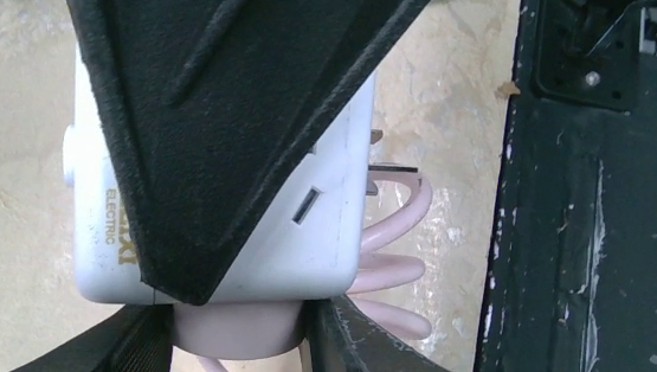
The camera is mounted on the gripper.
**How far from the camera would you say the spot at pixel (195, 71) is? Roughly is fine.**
In this image, the depth of the spot at pixel (195, 71) is roughly 7 cm.

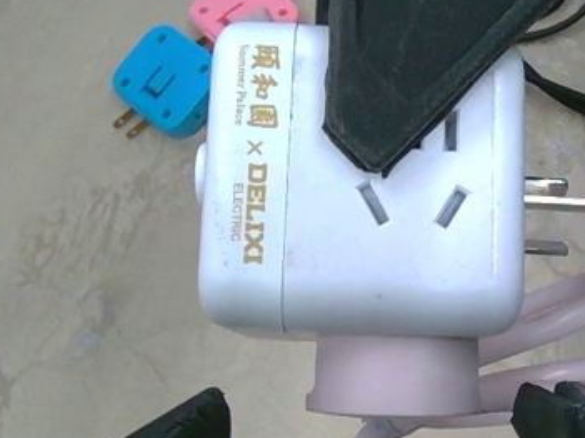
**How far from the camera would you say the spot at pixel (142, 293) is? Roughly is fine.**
In this image, the depth of the spot at pixel (142, 293) is roughly 43 cm.

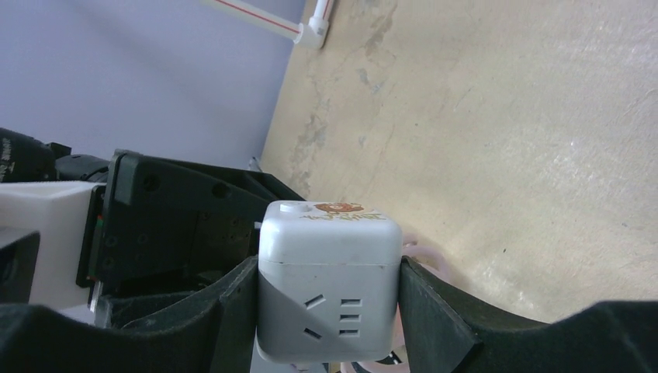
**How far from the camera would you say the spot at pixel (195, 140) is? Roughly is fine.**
In this image, the depth of the spot at pixel (195, 140) is roughly 70 cm.

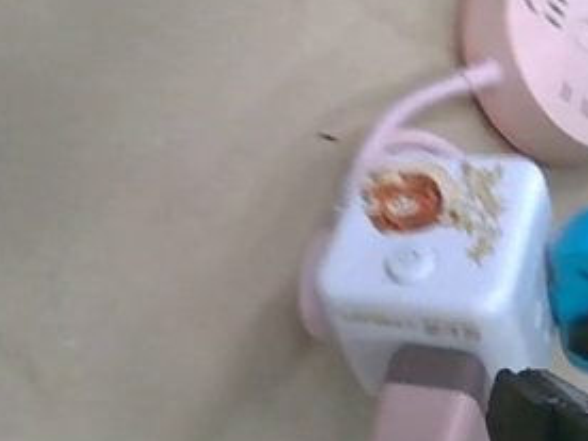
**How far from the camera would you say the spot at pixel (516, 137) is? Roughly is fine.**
In this image, the depth of the spot at pixel (516, 137) is roughly 40 cm.

